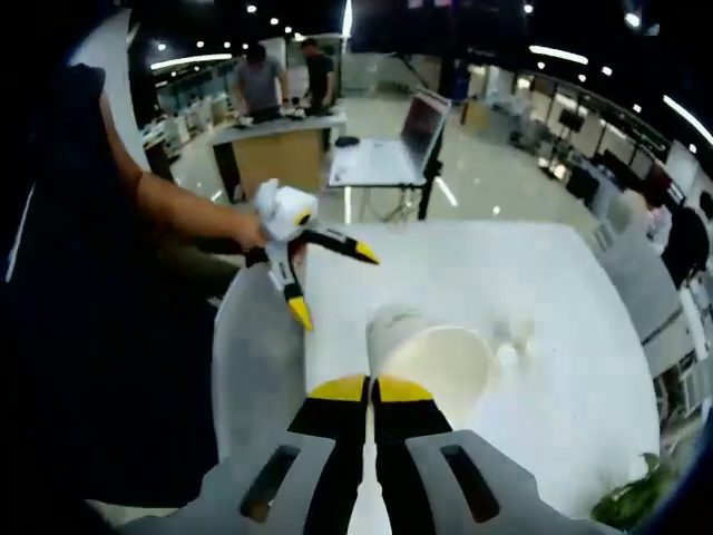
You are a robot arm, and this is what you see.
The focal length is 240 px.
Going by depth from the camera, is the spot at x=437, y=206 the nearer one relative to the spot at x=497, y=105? yes
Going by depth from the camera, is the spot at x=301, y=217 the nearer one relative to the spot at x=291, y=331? yes
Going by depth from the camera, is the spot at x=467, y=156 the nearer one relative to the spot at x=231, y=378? no
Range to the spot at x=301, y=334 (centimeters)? 48.7
